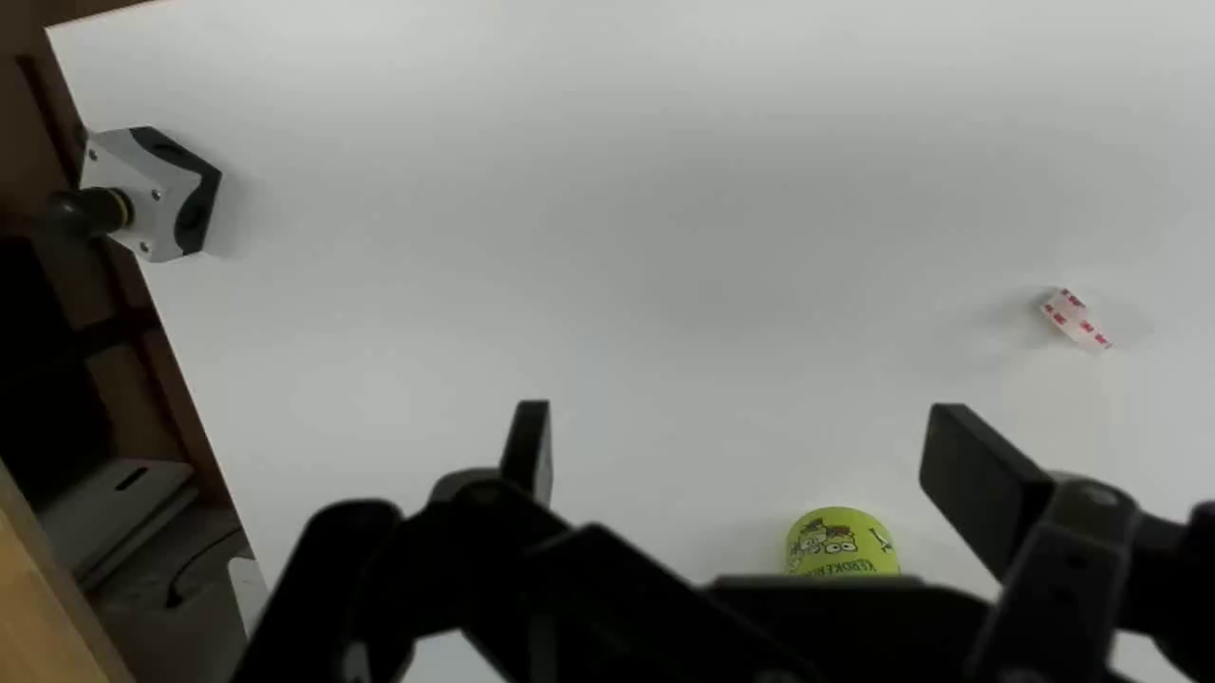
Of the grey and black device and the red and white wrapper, the red and white wrapper is less tall.
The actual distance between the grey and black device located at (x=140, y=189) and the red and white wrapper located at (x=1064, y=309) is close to 65.7cm.
